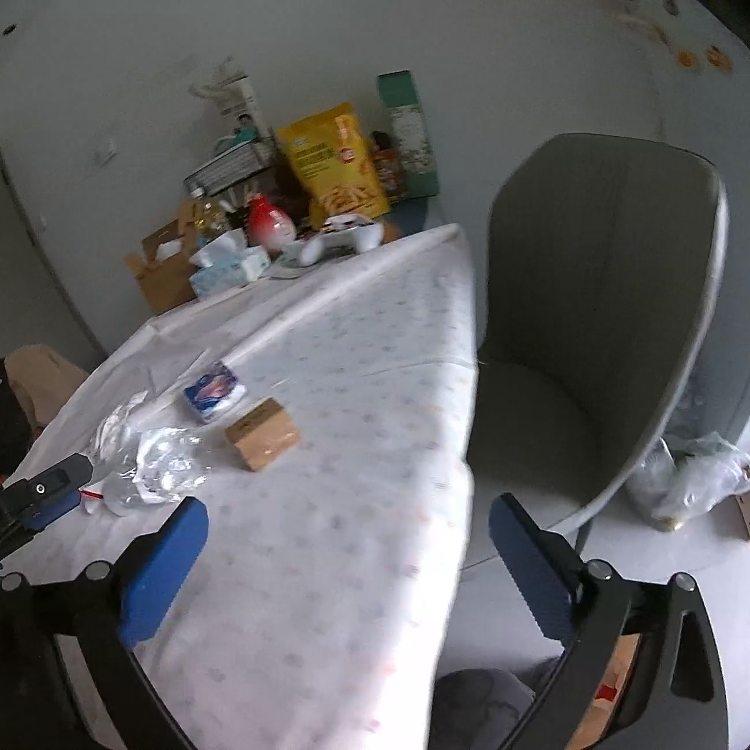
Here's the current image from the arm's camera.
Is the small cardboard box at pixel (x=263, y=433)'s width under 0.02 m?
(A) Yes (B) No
B
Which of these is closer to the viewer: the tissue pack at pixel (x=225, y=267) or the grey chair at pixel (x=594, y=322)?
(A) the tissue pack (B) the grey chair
B
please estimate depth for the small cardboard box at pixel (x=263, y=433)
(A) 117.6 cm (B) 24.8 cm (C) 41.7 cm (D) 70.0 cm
B
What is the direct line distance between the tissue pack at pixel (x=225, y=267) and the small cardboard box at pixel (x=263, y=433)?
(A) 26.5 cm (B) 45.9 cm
B
